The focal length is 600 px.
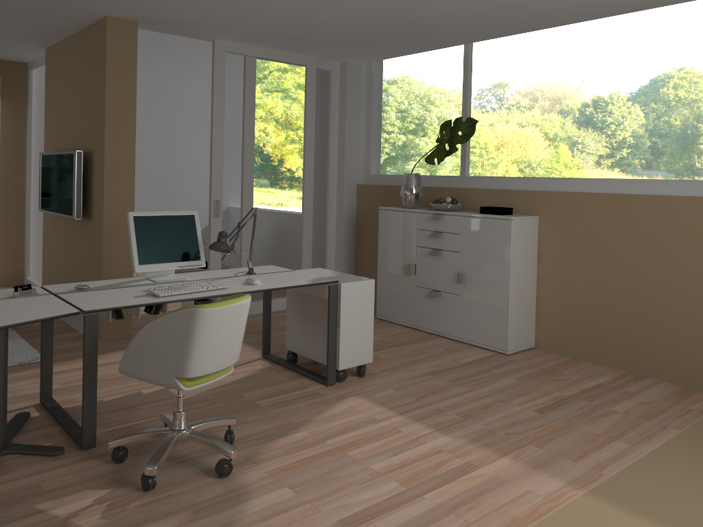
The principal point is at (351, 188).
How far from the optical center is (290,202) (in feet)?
20.5

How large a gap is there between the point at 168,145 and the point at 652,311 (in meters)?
6.27

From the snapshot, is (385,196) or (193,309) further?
(385,196)

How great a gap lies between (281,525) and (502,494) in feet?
3.20

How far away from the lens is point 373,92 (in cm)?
667

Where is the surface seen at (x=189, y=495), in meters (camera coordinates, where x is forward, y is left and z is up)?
(2.58, 0.69, -1.31)

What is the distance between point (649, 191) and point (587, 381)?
56.4 inches

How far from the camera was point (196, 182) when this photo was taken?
8.54 m

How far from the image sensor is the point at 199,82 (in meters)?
8.51

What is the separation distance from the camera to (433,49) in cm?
583

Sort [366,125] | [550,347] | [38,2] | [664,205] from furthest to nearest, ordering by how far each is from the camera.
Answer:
[366,125], [550,347], [38,2], [664,205]

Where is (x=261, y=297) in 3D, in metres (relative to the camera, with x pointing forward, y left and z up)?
(6.04, 0.90, -1.09)

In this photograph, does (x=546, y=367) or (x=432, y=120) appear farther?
(x=432, y=120)

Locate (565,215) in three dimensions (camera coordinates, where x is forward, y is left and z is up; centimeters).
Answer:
(479, -170, -21)

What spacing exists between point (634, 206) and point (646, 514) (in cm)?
238

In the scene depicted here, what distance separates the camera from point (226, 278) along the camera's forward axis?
3925mm

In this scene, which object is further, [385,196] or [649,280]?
[385,196]

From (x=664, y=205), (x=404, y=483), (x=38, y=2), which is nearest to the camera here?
(x=404, y=483)

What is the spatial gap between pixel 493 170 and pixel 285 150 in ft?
6.87

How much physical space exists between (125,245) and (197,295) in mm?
1933

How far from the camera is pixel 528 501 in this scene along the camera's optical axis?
260cm

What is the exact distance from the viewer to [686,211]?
4.11 metres

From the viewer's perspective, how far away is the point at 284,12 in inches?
183
